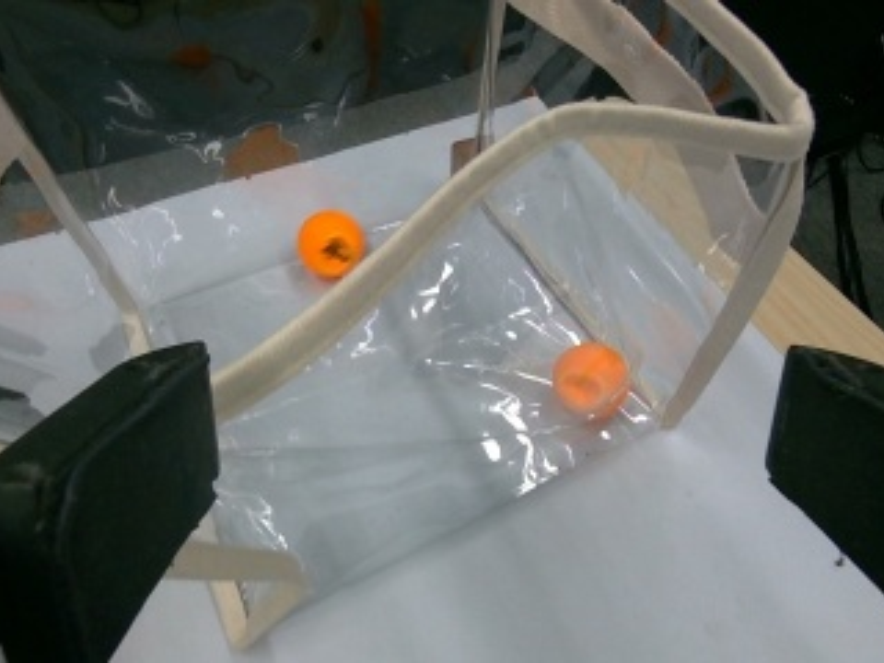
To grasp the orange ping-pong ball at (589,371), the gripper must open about 1.5 inches.
